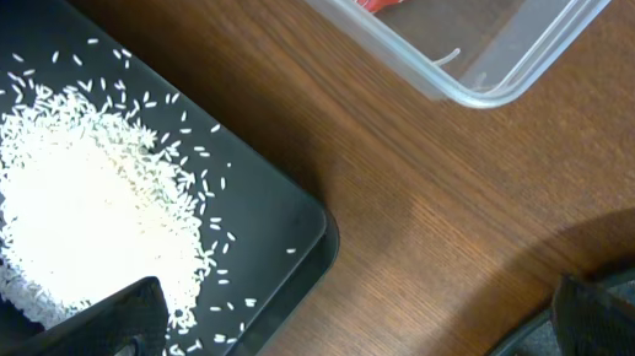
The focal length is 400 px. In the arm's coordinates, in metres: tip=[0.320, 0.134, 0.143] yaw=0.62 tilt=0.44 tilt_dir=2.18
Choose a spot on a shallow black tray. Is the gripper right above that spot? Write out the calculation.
Shallow black tray: pixel (26, 25)
Where the gripper would land: (359, 205)
Error right in the picture ~ -0.199 m
Error up in the picture ~ 0.108 m
Picture right, in the arm's axes = (cos(yaw), sin(yaw)) = (cos(0.62), sin(0.62)) = (0.814, 0.581)
Picture up, in the arm's axes = (-sin(yaw), cos(yaw)) = (-0.581, 0.814)
Move = error right * picture right + error up * picture up = -0.199 * (0.814, 0.581) + 0.108 * (-0.581, 0.814) = (-0.225, -0.028) m
Goal = tip + move = (0.320, 0.134) + (-0.225, -0.028) = (0.095, 0.106) m
Distance to move = sqrt((-0.225)**2 + (-0.028)**2) = 0.227 m
Lined up (within 0.02 m)? 0.227 >= 0.02, so no
